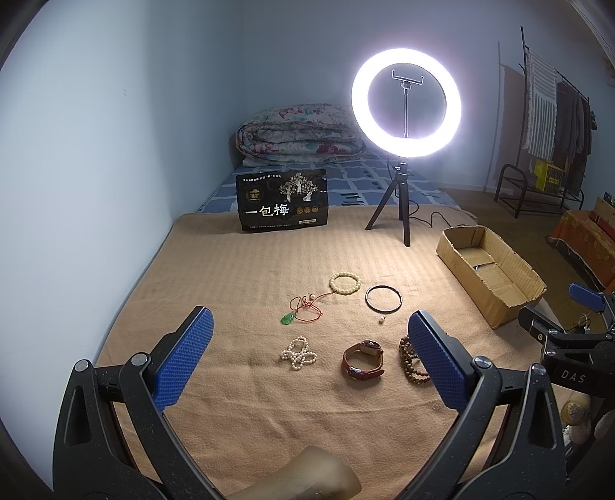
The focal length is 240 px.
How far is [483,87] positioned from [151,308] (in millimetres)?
2494

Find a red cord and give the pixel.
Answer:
(287, 319)

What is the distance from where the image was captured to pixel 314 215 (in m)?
0.622

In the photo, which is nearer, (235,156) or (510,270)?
(510,270)

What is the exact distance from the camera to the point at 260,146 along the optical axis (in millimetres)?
1155

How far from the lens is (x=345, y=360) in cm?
29.6

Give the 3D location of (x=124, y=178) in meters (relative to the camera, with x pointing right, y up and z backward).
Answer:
(-0.417, 0.146, -0.403)

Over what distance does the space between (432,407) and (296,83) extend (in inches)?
68.02

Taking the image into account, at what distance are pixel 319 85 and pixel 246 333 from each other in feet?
5.187

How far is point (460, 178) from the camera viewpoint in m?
1.767

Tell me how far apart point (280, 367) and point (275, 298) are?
141 millimetres

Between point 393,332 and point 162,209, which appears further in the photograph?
point 162,209

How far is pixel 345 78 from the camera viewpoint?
1.326 m

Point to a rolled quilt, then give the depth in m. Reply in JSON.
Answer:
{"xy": [300, 134], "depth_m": 1.153}

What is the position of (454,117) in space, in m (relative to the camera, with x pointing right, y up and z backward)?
(0.334, 0.286, -0.409)

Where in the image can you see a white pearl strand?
(298, 352)

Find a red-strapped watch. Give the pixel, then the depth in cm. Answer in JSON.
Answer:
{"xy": [363, 360], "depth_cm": 30.9}

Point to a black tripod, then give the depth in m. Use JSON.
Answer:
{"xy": [404, 161], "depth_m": 0.514}

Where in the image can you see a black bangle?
(383, 299)

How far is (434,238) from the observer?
573 mm

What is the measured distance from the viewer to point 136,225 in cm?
46.3

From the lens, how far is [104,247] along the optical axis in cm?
34.9

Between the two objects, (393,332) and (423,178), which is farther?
(423,178)
